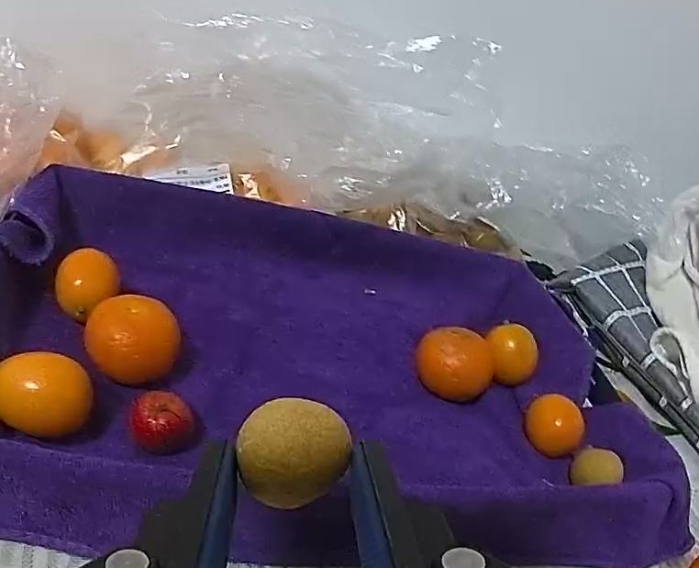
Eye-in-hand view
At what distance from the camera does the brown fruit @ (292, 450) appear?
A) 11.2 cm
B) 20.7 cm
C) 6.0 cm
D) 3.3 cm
A)
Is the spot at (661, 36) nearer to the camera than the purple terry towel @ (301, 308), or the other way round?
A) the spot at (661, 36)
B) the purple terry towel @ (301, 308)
B)
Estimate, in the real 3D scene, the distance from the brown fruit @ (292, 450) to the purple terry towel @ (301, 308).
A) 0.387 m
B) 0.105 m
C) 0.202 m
C)
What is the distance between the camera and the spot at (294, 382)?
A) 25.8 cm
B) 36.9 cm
A)
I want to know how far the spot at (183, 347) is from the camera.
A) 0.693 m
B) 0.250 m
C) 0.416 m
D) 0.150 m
B)
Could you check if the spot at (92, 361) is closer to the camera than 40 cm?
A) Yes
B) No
A)
